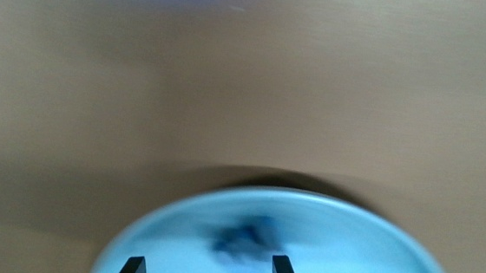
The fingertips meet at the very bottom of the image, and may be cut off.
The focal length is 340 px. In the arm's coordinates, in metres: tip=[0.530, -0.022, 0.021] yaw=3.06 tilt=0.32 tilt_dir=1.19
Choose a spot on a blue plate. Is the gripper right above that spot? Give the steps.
Blue plate: at (368, 267)
Spot straight below the gripper: (213, 244)
Gap right in the picture: about 0.082 m
Gap up in the picture: about -0.008 m
Picture right, in the arm's axes = (cos(yaw), sin(yaw)) = (cos(3.06), sin(3.06)) = (-0.997, 0.082)
Picture up, in the arm's axes = (-sin(yaw), cos(yaw)) = (-0.082, -0.997)
Move = gap right * picture right + gap up * picture up = 0.082 * (-0.997, 0.082) + (-0.008) * (-0.082, -0.997) = (-0.081, 0.015) m
Target = tip + move = (0.530, -0.022) + (-0.081, 0.015) = (0.449, -0.007) m
Length of the move = sqrt((-0.081)^2 + 0.015^2) = 0.082 m
Lined up (within 0.02 m)? 0.082 >= 0.02, so no
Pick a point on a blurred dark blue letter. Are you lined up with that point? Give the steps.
Blurred dark blue letter: at (242, 241)
Spot straight below the gripper: (213, 244)
Gap right in the picture: about 0.015 m
Gap up in the picture: about 0.003 m
Picture right, in the arm's axes = (cos(yaw), sin(yaw)) = (cos(3.06), sin(3.06)) = (-0.997, 0.082)
Picture up, in the arm's axes = (-sin(yaw), cos(yaw)) = (-0.082, -0.997)
Move = gap right * picture right + gap up * picture up = 0.015 * (-0.997, 0.082) + 0.003 * (-0.082, -0.997) = (-0.015, -0.002) m
Target = tip + move = (0.530, -0.022) + (-0.015, -0.002) = (0.515, -0.024) m
Length of the move = sqrt((-0.015)^2 + (-0.002)^2) = 0.015 m
Lined up (within 0.02 m)? 0.015 < 0.02, so yes
